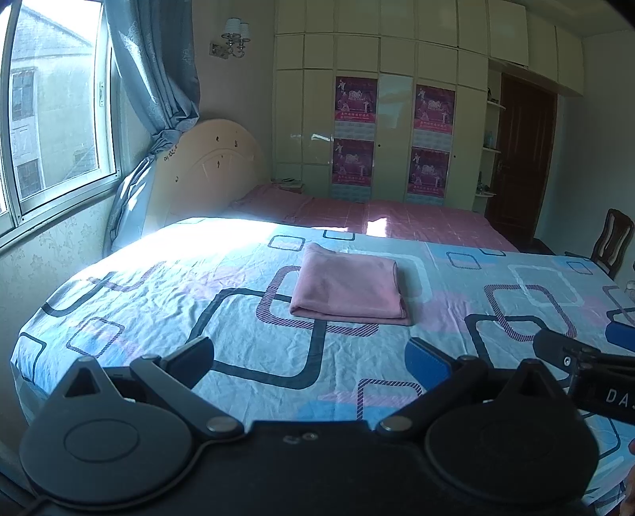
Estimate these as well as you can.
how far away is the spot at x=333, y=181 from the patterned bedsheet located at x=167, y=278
Roughly 2.40 m in a straight line.
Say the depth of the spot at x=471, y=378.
The camera is 0.08 m from the spot at x=471, y=378.
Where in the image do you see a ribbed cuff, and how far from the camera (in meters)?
No ribbed cuff in view, so I can't say.
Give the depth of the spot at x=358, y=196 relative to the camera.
The spot at x=358, y=196 sits about 2.85 m away.
